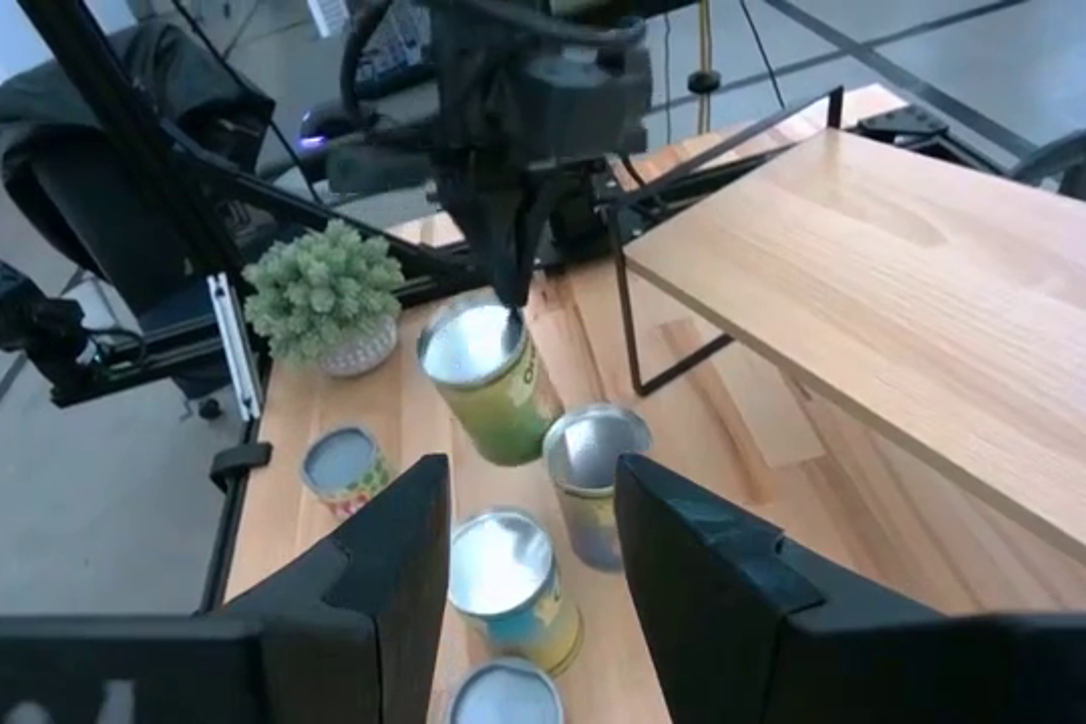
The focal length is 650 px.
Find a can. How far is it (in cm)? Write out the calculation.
Location: (505, 576)
Edges: (463, 614), (557, 578)
Size in the image = sqrt((557 - 463)^2 + (614 - 578)^2) = 101 px
Actual size ≈ 5.4 cm
Depth = focal length * actual size / size in the image = 650 * 5.4 / 101 = 34.8 cm
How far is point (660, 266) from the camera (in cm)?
42.7
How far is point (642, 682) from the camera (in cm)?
39.1
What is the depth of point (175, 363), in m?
0.768
